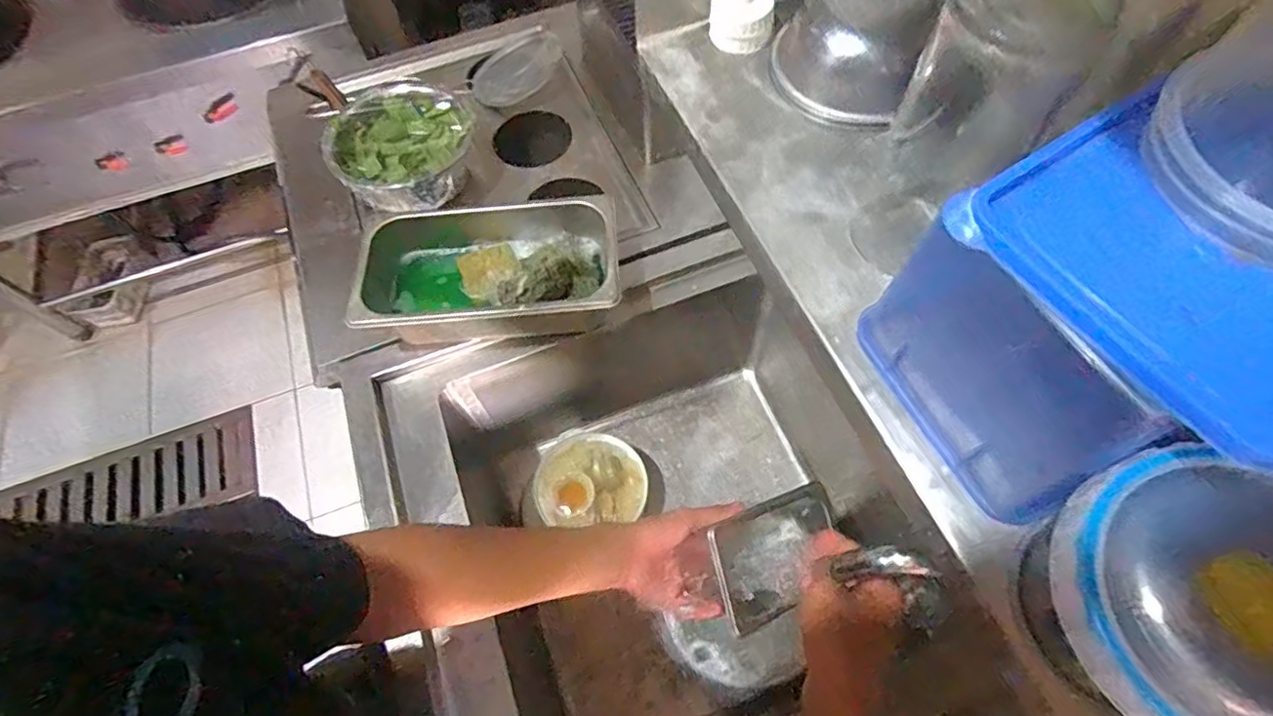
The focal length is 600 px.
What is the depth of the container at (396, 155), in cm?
88.4
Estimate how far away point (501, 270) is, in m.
0.734
